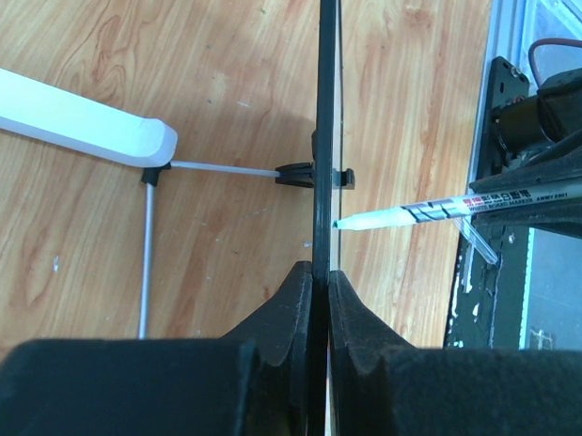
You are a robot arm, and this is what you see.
[request] Kindly provide the distance between the spot at [184, 426] and the spot at [2, 306]. I need it in metres.
[reply] 0.275 m
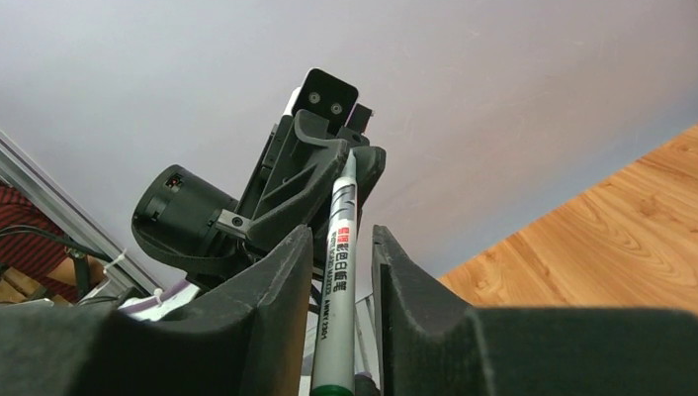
[request] Kindly provide the distance between the spot at [274, 119] and the spot at [218, 170]. I need it in metres.
[reply] 0.121 m
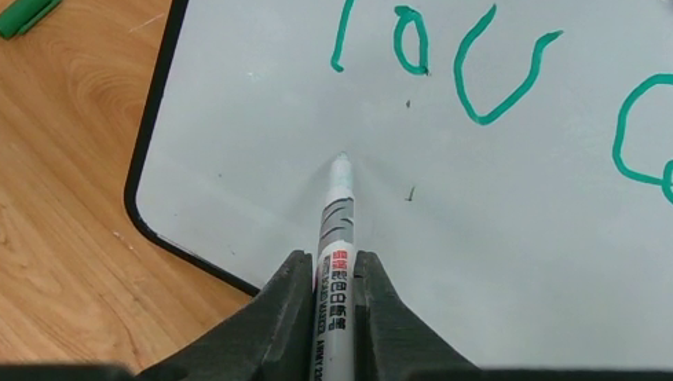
[request] Kindly provide the distance between the spot at [253, 136] and the spot at [306, 229]. I need it in metres.
[reply] 0.043 m
